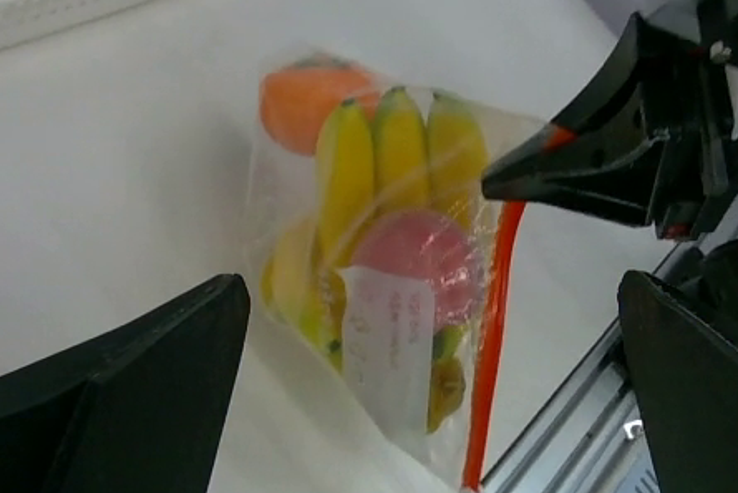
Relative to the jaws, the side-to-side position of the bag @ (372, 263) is 3 cm to the left.
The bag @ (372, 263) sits 35 cm from the camera.
